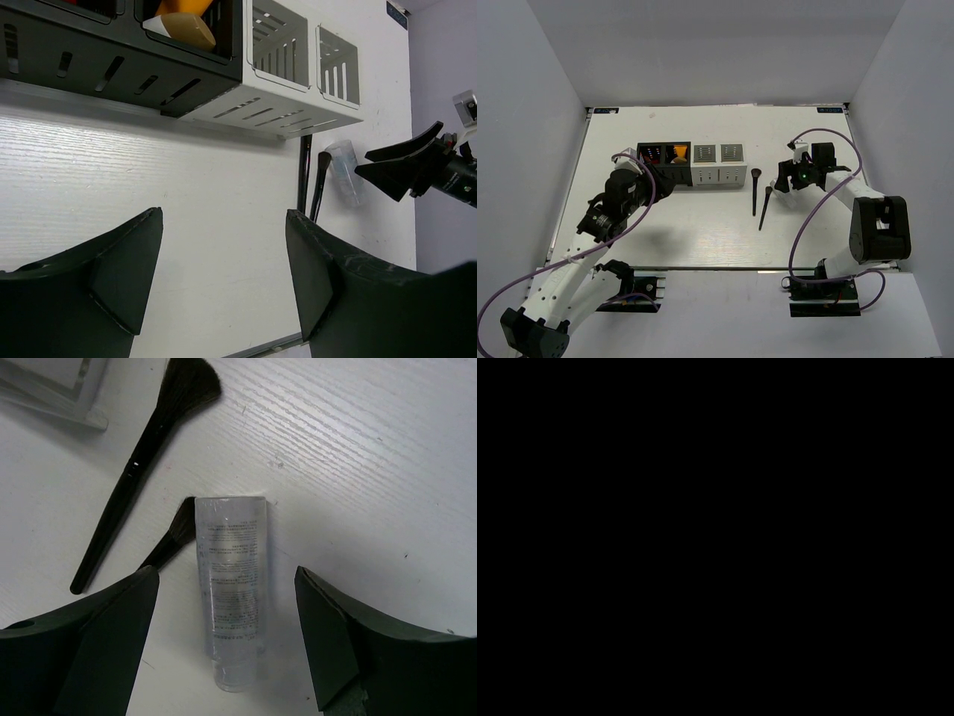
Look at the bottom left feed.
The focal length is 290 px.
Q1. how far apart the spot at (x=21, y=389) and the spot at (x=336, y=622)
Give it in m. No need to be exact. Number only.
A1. 0.20

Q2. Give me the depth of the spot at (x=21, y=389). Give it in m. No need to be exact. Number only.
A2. 0.16

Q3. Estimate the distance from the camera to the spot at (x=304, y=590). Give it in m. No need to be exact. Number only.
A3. 0.13

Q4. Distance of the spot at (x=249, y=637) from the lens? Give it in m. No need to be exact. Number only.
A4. 0.16

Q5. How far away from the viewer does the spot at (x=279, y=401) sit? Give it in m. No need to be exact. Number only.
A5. 0.17

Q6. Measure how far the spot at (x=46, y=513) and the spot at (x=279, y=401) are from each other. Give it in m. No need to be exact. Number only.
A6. 0.20

